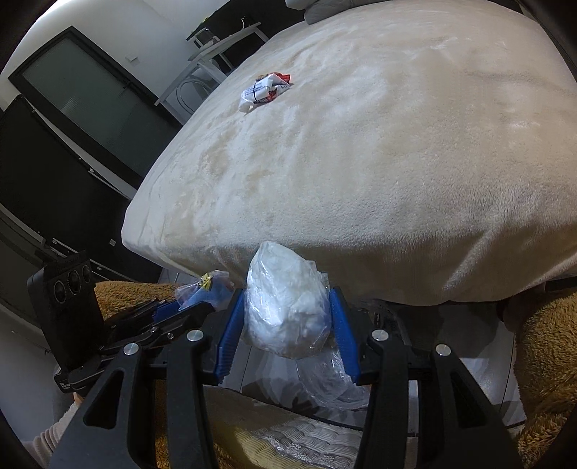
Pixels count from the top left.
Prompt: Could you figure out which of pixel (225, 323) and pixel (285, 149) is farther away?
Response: Pixel (285, 149)

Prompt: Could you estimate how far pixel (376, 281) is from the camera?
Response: 19.8 cm

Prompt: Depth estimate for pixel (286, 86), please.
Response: 27.5 cm

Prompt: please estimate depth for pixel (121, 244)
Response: 105.7 cm

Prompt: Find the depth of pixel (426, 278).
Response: 16.5 cm

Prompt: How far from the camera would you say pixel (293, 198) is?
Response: 19.2 cm

